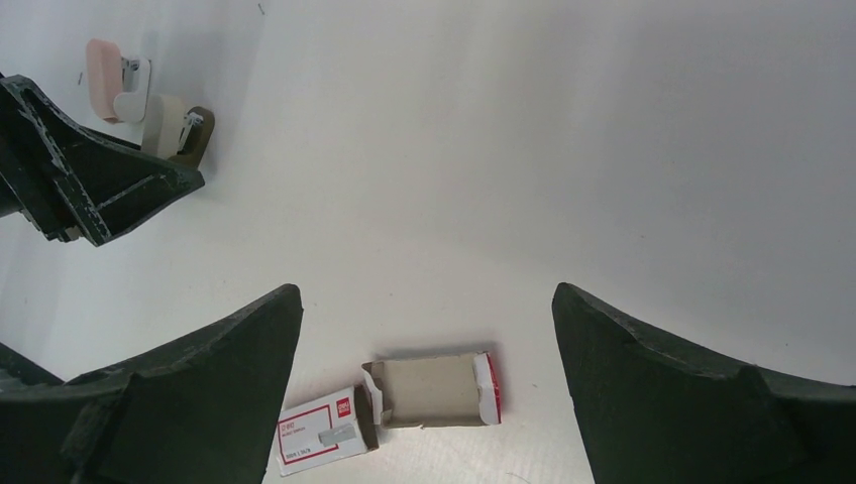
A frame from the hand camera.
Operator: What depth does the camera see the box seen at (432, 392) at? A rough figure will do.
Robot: ~25 cm
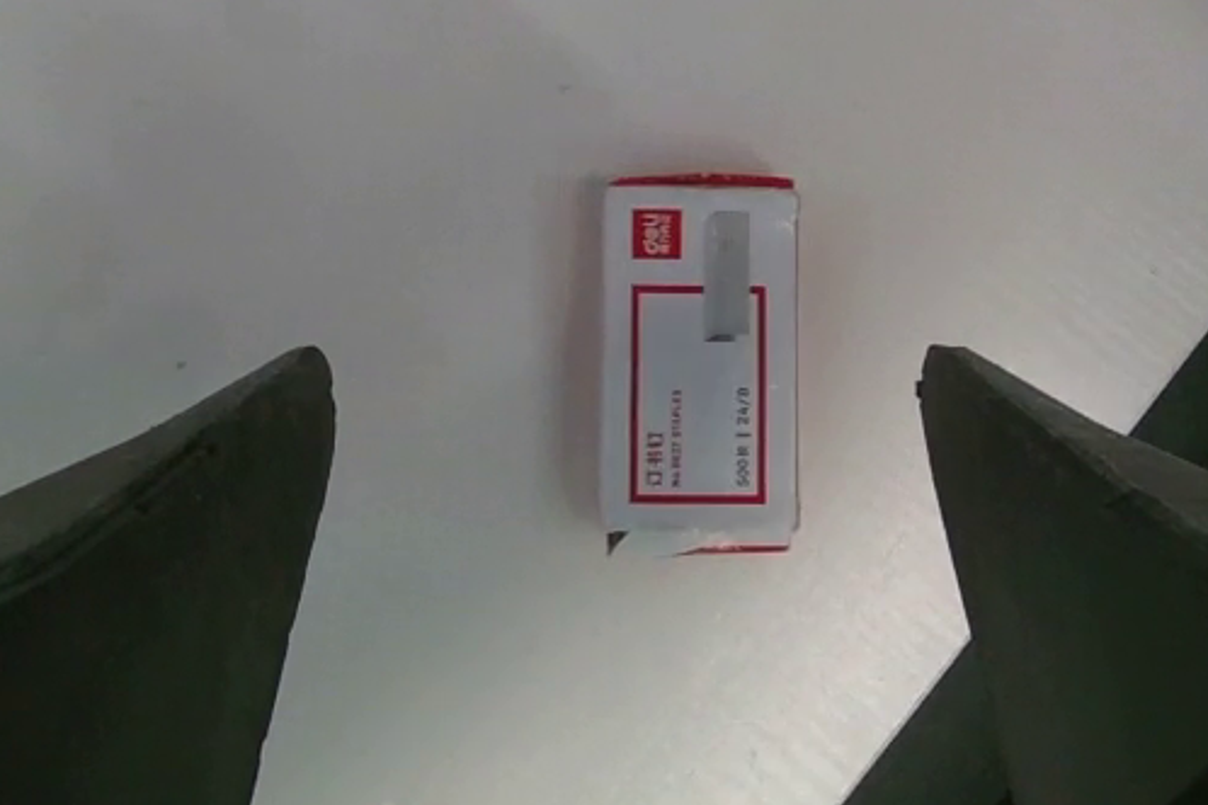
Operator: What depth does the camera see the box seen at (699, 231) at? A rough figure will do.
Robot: ~21 cm
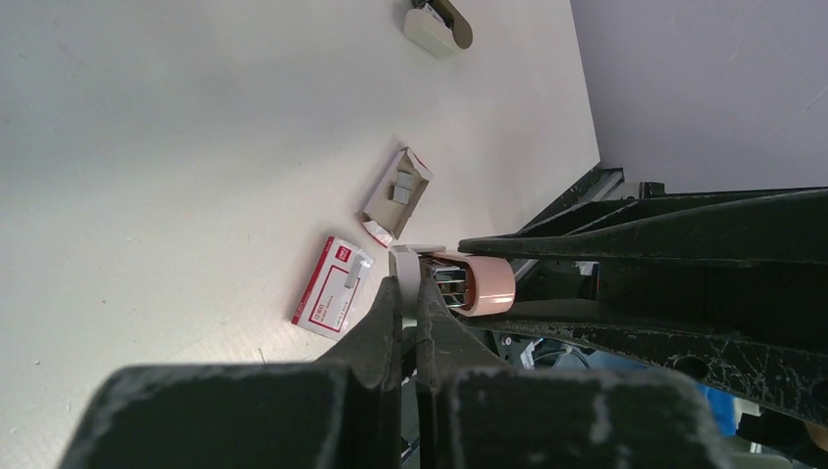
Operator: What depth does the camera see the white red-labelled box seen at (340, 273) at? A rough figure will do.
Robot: ~30 cm
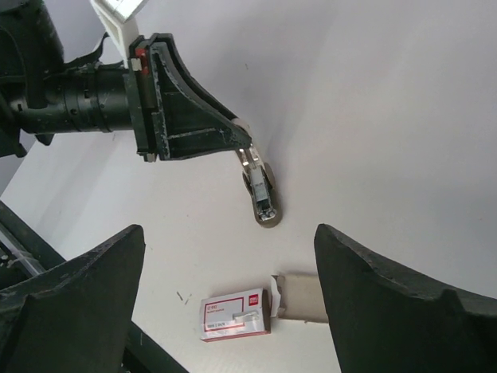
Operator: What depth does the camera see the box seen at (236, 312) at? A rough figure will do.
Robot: ~31 cm
